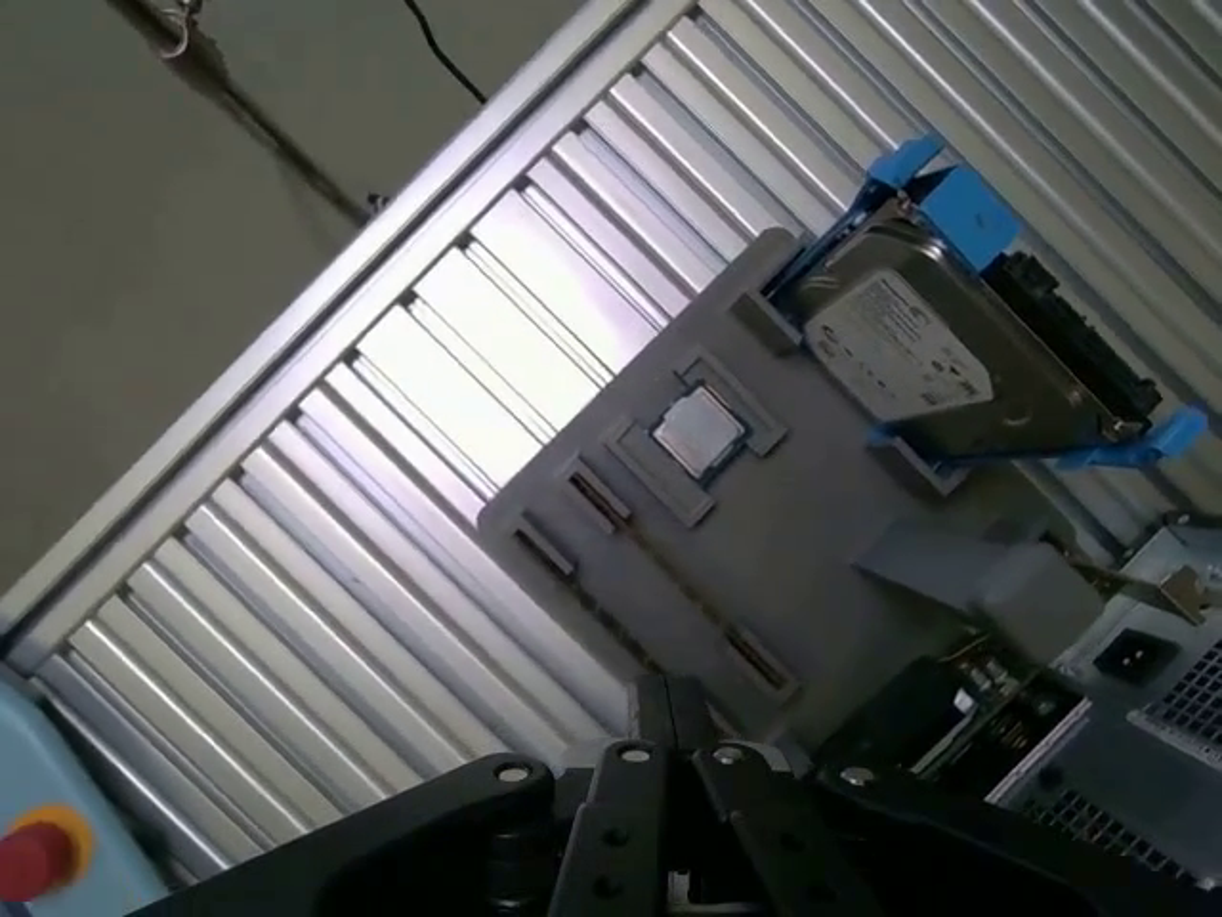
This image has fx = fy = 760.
Suppose you tipped the photo onto its side so its top edge faced right. Which of the red button at (35, 854) or the square silver processor would sit nearer the left edge?
1) the red button
2) the square silver processor
Answer:
1
With a horizontal ruler's zero at the left edge of the photo, which has the larger reading, the square silver processor or the red button at (35, 854)?
1) the square silver processor
2) the red button
Answer:
1
If the robot clears objects from left to right in the image, which does it pick first, the red button at (35, 854) or the square silver processor?
1) the red button
2) the square silver processor
Answer:
1
